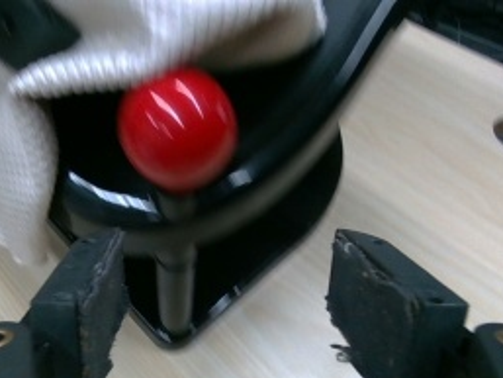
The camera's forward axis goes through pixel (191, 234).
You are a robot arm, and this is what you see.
Question: Provide the 3D position vector of the red ball in the camera's frame, axes x forward, y left, z up, in cm.
Answer: (11.0, 0.4, 3.0)

